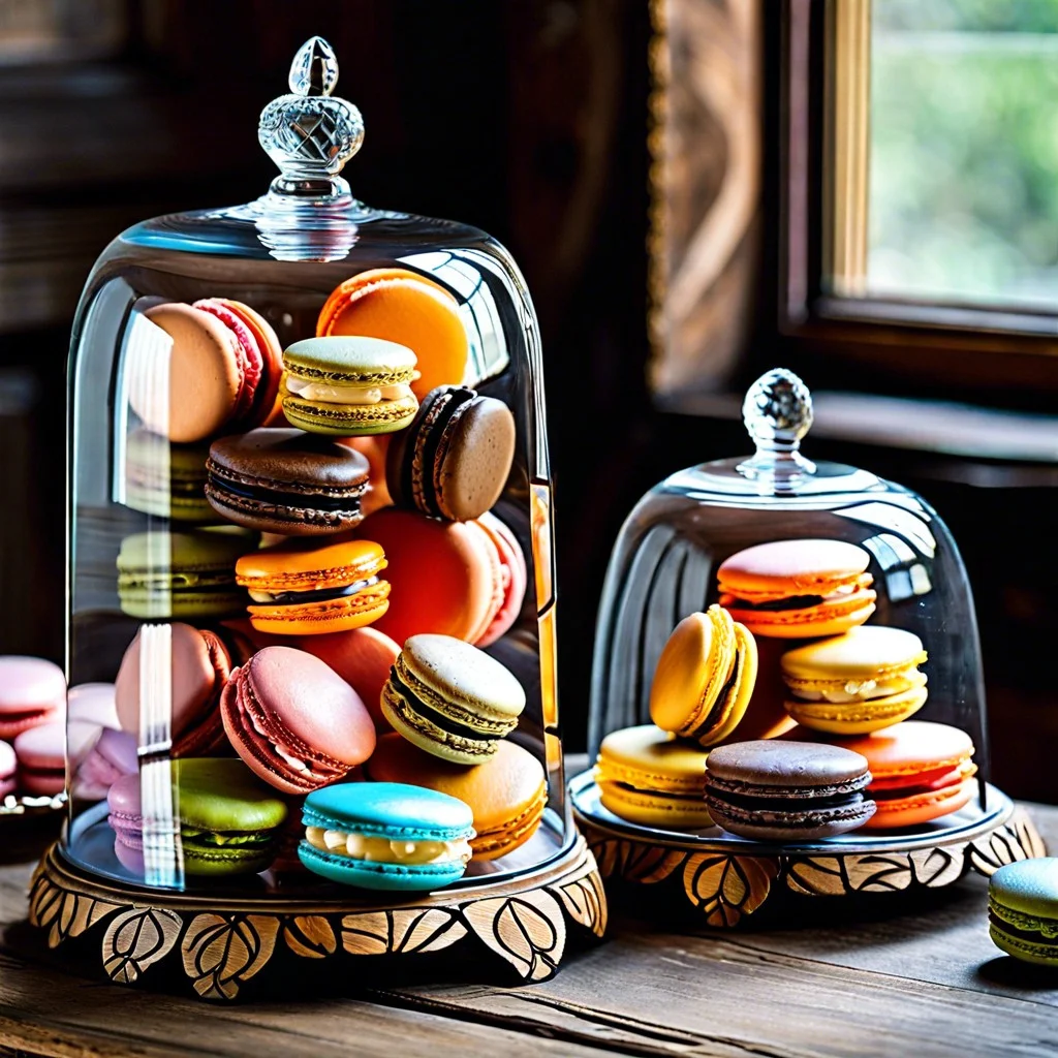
Prompt: If you measured the light blue macaron on table @ (386, 836) with a tape, what would you get along its longest side?
Response: 4.3 centimetres

Prompt: From the camera, how far is the macaron shell @ (477, 786)?
Response: 75.1 centimetres

Prompt: Could you tell me how long the chocolate brown macaron @ (786, 789) is in the real world?
Response: 4.8 centimetres

Prompt: If you measured straight from the macaron shell @ (477, 786) to the pink macaron @ (296, 719) with a ruler, what would you get?
Response: 5.8 centimetres

Prompt: Before I go further, how long is the large glass dome @ (196, 539)?
Response: 24.7 centimetres

Prompt: Can you estimate how wide the pink macaron @ (296, 719) actually is?
Response: 4.2 centimetres

Prompt: How long is it, the macaron @ (205, 819)?
Response: 4.8 centimetres

Prompt: How wide must the gripper open to fit around the large glass dome @ (196, 539)?
Response: 13.8 centimetres

